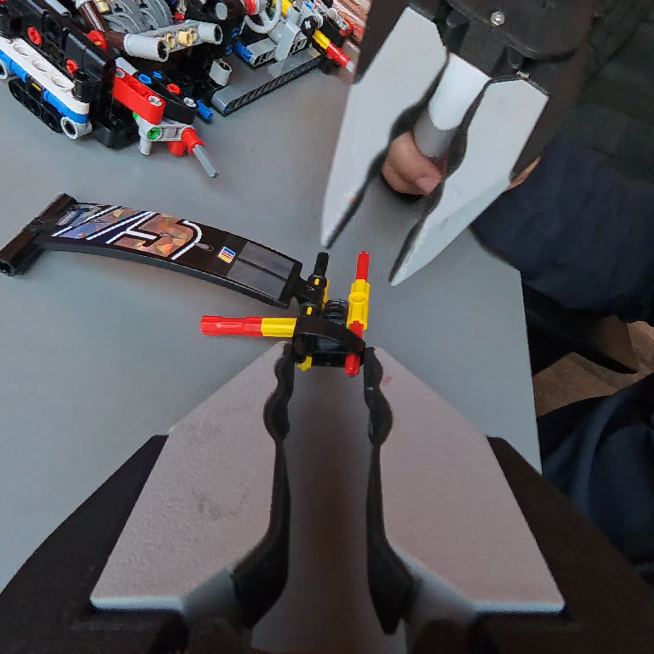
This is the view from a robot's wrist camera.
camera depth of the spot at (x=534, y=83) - 20 cm
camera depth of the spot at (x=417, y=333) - 24 cm
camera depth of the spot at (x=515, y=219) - 32 cm
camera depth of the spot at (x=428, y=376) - 23 cm
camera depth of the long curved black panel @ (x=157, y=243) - 15 cm
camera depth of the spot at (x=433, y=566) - 6 cm
